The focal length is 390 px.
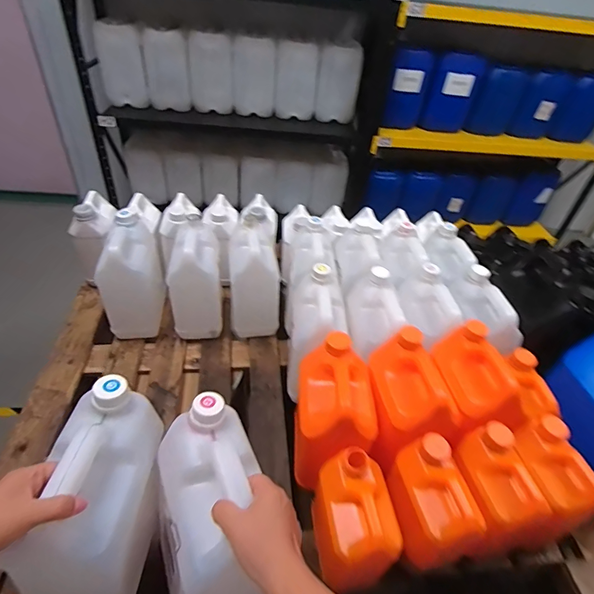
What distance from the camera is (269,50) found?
203.5cm

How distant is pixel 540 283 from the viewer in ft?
3.087

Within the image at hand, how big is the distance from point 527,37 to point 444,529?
102.42 inches

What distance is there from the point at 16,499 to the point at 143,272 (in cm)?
66.0

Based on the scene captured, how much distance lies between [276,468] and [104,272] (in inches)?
24.04

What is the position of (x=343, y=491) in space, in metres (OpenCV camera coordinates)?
(0.071, 0.299, 0.596)

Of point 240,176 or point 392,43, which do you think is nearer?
point 392,43

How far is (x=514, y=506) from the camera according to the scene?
1.991 feet

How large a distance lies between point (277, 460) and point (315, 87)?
206.3 cm

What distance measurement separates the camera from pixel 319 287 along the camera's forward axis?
82.9cm

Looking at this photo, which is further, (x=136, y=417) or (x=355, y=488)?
(x=355, y=488)

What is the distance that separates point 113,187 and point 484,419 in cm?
239.8

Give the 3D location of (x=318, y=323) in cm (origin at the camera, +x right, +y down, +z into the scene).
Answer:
(4.3, 5.3, 78.6)

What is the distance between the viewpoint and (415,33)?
1987mm

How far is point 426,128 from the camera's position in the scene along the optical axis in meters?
2.329

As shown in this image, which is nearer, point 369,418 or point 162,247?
point 369,418

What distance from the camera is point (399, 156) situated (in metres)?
2.429

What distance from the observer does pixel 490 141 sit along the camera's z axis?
241.1 centimetres

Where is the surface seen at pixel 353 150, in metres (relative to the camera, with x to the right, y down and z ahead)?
(0.365, -0.942, 2.491)

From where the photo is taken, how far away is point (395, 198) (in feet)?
8.591

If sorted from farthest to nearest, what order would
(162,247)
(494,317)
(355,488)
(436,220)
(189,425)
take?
(436,220)
(162,247)
(494,317)
(355,488)
(189,425)

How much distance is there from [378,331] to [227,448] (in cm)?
45.9

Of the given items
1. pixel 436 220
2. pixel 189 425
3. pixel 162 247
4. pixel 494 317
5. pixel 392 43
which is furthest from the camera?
pixel 392 43
